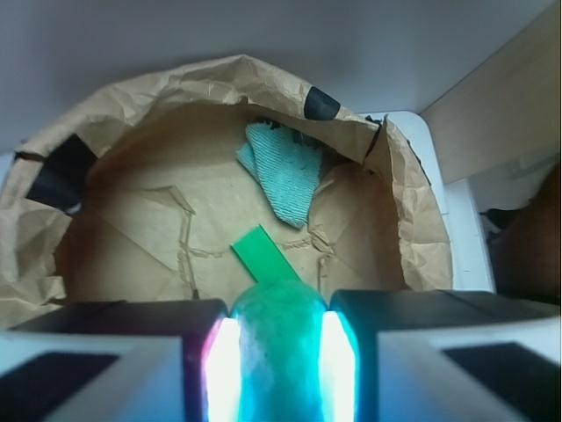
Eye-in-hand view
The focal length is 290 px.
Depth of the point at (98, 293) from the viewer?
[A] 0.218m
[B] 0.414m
[A] 0.218m

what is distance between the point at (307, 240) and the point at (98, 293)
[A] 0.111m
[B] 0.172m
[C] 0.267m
[B] 0.172m

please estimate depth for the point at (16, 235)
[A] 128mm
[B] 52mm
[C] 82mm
[A] 128mm

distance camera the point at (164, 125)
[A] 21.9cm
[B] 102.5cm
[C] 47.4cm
[A] 21.9cm

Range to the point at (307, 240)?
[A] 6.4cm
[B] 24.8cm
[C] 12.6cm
[B] 24.8cm

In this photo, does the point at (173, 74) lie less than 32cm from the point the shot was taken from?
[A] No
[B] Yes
[B] Yes

